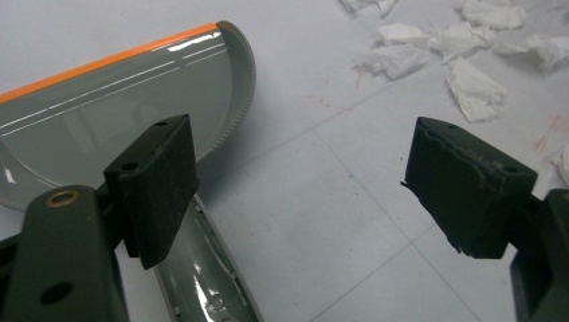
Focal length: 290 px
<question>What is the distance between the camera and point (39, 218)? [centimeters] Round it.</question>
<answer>approx. 6 cm</answer>
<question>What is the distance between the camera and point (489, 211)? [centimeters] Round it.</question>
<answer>approx. 7 cm</answer>
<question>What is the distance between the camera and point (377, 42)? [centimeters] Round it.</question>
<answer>approx. 24 cm</answer>
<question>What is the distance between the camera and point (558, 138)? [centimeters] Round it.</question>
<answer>approx. 19 cm</answer>
